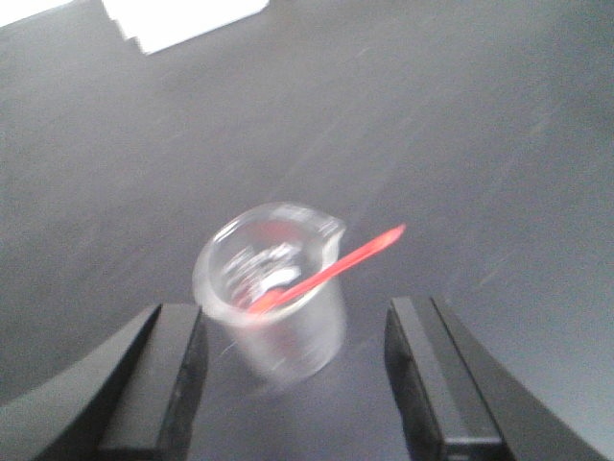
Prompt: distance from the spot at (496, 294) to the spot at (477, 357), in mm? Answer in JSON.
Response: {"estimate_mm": 173}

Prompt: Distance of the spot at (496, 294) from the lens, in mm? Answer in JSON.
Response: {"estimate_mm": 246}

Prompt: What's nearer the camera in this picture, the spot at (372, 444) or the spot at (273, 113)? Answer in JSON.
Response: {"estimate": "spot at (372, 444)"}

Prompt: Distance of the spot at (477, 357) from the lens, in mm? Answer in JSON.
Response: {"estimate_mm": 88}

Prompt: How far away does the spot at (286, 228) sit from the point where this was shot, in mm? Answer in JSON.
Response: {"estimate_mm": 216}

